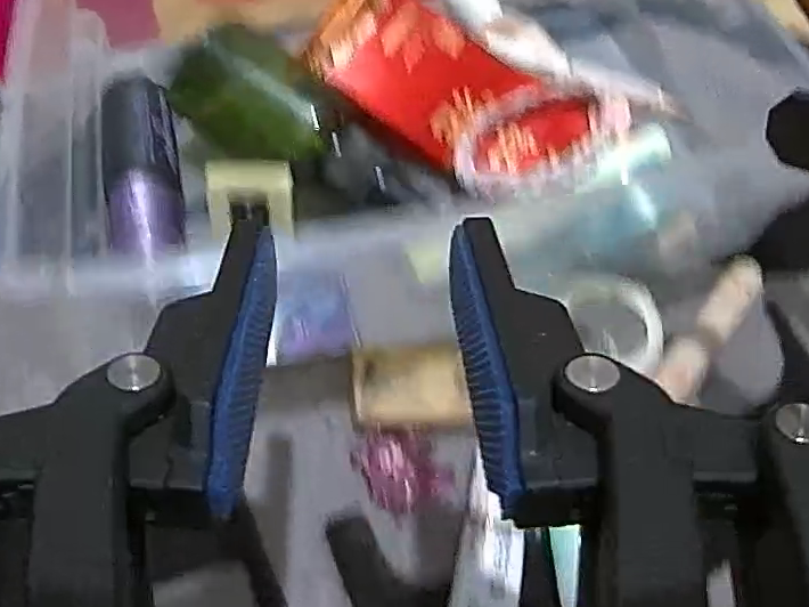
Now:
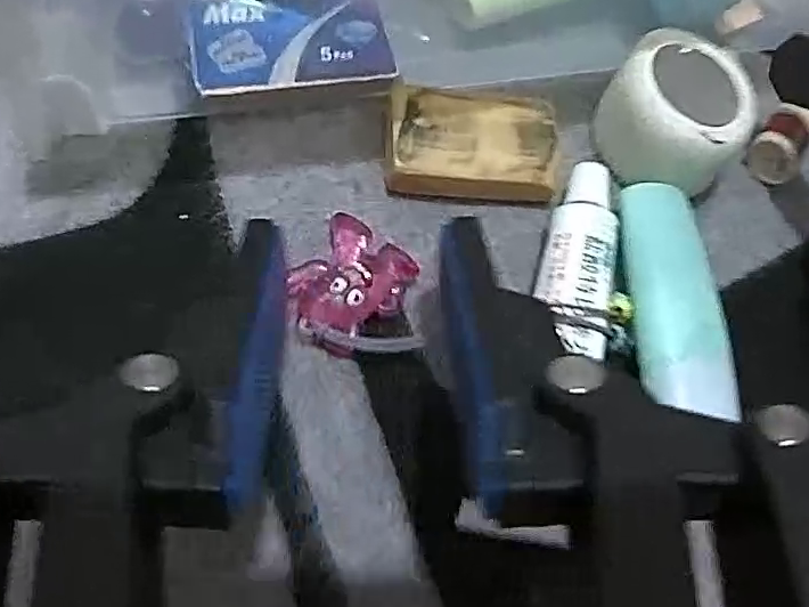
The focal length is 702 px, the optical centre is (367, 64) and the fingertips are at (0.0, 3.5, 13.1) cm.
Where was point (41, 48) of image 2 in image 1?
[79, 354]
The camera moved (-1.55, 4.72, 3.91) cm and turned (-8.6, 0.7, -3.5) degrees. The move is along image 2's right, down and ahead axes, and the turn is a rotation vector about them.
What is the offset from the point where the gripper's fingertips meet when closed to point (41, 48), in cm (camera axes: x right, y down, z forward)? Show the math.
Match in image 1: (79, 354)
Lens distortion: too large to triangulate
Depth ≈ 12.1 cm
Right of the camera ≈ -6.1 cm
Down from the camera ≈ -0.3 cm
From the fingertips = (right, down, depth) - fingertips = (-6.1, -0.3, 12.1) - (0.0, 3.5, 13.1) = (-6.1, -3.8, -1.0) cm
Would the fingertips close on that exact spot? no
